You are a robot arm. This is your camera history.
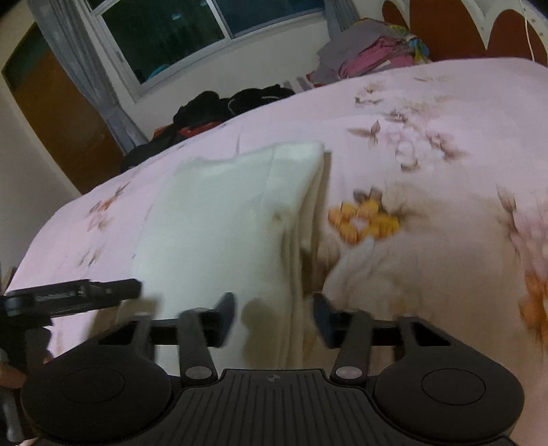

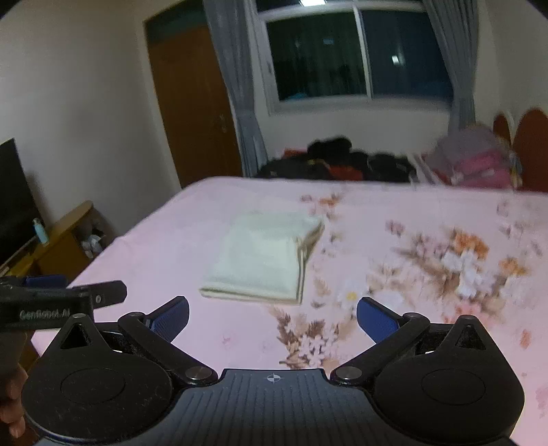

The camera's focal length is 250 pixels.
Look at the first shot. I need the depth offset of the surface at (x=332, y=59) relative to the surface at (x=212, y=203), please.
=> 943 mm
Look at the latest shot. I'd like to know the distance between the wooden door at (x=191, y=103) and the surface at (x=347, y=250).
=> 2337 mm
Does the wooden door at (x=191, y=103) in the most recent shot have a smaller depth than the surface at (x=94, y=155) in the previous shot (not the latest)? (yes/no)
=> no
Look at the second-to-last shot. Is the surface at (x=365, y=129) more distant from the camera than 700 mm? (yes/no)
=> no
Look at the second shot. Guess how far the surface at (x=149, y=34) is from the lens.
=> 1811 mm
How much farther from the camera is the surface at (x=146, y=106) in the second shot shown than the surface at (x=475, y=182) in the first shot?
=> 2016 mm
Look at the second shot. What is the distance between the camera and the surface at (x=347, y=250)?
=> 496 mm
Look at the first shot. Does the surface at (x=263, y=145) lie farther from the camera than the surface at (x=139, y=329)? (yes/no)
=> yes
